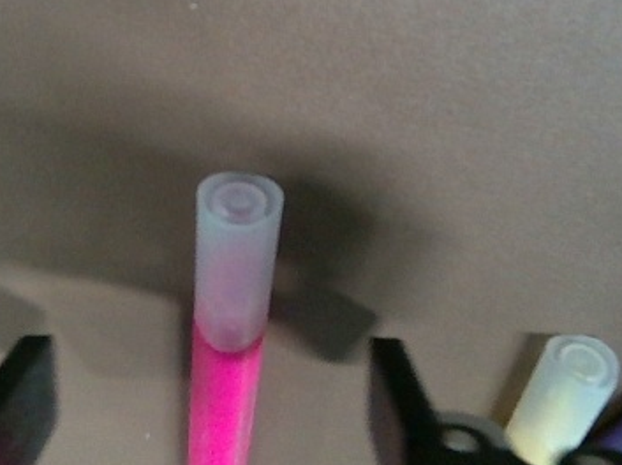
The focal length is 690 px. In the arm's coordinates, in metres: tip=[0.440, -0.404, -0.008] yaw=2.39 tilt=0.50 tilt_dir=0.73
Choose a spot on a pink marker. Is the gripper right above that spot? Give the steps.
Pink marker: pixel (224, 427)
Going straight down, the gripper lands at: (210, 392)
Gap right in the picture ≈ 0.004 m
Gap up in the picture ≈ -0.004 m
Picture right, in the arm's axes = (cos(yaw), sin(yaw)) = (cos(2.39), sin(2.39)) = (-0.731, 0.683)
Picture up, in the arm's axes = (-sin(yaw), cos(yaw)) = (-0.683, -0.731)
Move = gap right × picture right + gap up × picture up = 0.004 × (-0.731, 0.683) + (-0.004) × (-0.683, -0.731) = (0.000, 0.006) m
New position = tip + move = (0.440, -0.404) + (0.000, 0.006) = (0.440, -0.398) m
Distance to move = √(0.000² + 0.006²) = 0.006 m
Lined up (within 0.02 m)? 0.006 < 0.02, so yes
